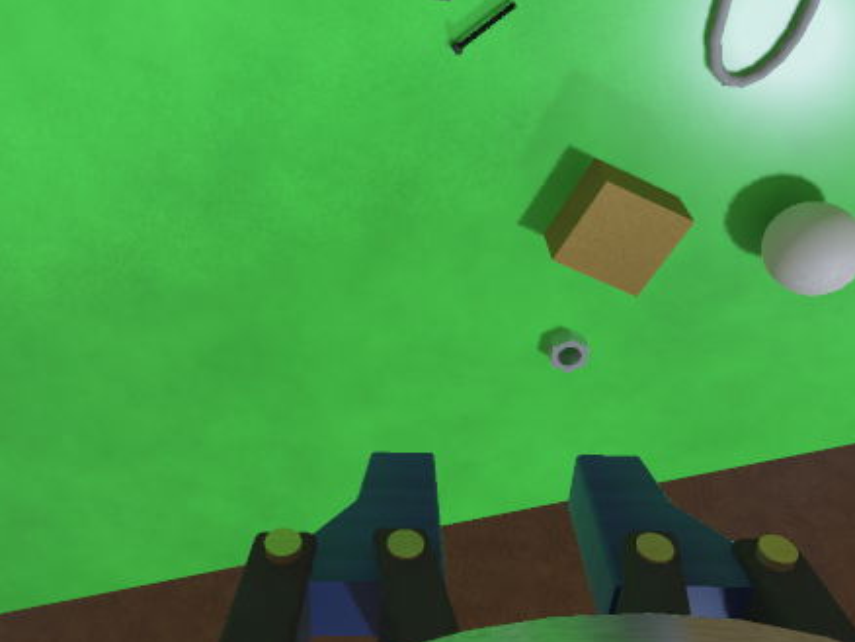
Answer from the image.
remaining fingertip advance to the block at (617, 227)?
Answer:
0.21 m.
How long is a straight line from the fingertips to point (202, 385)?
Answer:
About 0.30 m straight-line.
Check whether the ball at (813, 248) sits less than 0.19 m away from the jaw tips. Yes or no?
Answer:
No
